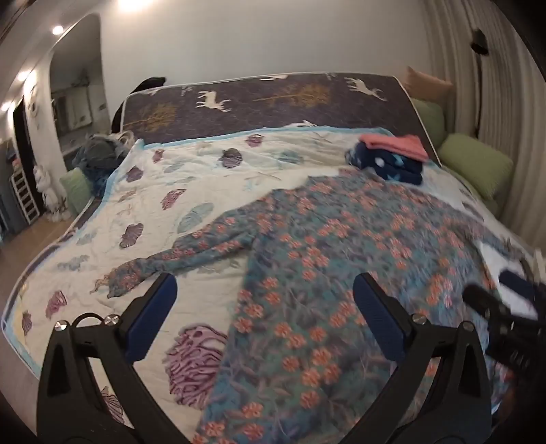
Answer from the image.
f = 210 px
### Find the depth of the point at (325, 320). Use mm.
Approximately 205 millimetres.

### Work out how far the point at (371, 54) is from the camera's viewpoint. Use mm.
Approximately 985 millimetres.

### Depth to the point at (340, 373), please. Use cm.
Approximately 14.4 centimetres.

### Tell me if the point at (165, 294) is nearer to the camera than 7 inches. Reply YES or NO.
YES.

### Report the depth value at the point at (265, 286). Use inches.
Approximately 10.1 inches.

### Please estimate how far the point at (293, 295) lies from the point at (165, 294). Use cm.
Approximately 18.4 centimetres.

